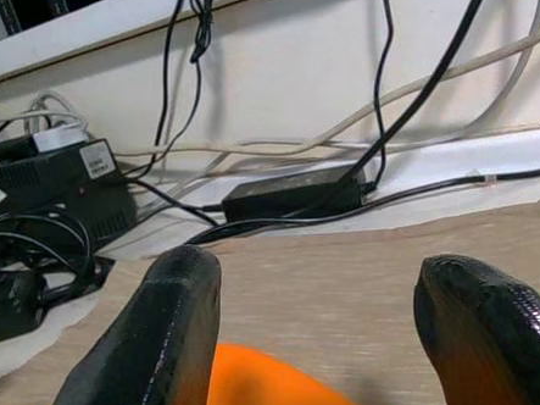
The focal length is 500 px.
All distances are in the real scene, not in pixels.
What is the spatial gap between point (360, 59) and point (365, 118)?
5.4cm

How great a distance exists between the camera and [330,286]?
315 mm

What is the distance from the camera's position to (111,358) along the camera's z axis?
0.211ft

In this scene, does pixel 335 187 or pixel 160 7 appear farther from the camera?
pixel 160 7

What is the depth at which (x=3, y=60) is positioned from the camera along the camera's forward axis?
62.7 cm

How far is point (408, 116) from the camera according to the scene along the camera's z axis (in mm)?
384

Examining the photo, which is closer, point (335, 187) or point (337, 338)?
point (337, 338)

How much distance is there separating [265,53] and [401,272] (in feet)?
0.924

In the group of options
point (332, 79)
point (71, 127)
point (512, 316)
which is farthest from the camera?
point (71, 127)

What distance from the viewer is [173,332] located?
68mm

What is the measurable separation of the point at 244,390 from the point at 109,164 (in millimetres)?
414

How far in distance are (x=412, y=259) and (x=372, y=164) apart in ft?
0.485

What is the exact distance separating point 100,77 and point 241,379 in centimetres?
48.3

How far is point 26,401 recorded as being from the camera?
277 mm

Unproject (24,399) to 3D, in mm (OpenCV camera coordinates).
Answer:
(-143, 115, 281)

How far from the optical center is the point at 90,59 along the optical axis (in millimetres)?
593

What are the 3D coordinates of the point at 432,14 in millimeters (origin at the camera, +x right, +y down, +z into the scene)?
(137, -158, 412)

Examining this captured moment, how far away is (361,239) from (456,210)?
8.6cm

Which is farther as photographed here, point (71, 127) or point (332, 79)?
point (71, 127)

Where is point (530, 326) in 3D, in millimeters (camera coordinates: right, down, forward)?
(37, 18, 67)

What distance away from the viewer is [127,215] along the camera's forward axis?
0.578 meters

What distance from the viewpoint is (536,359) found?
62mm

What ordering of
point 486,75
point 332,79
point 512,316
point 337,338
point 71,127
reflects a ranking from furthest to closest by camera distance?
point 71,127 → point 332,79 → point 486,75 → point 337,338 → point 512,316
